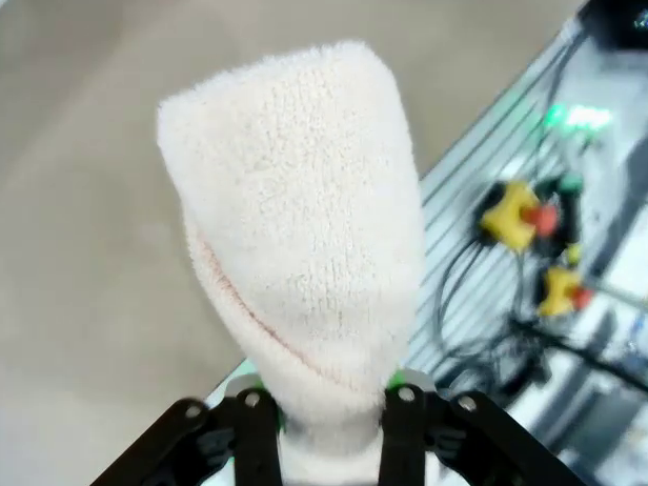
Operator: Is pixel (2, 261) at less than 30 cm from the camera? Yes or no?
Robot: yes
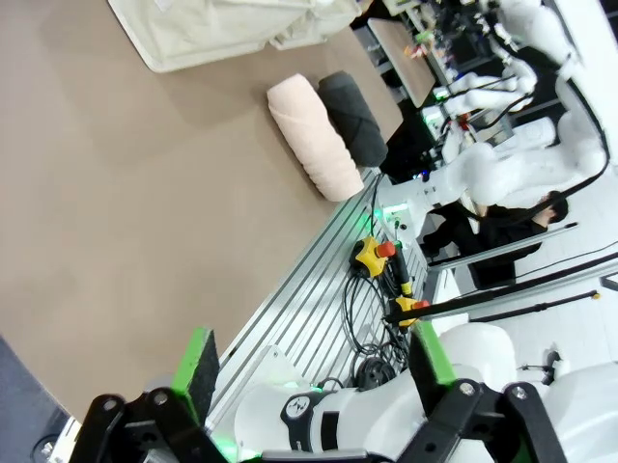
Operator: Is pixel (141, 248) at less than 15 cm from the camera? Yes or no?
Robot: no
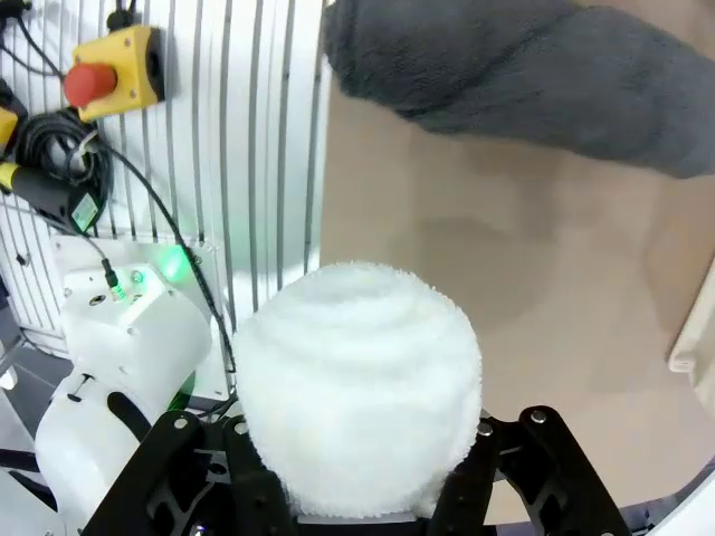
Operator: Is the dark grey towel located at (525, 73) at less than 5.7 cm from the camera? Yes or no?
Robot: no
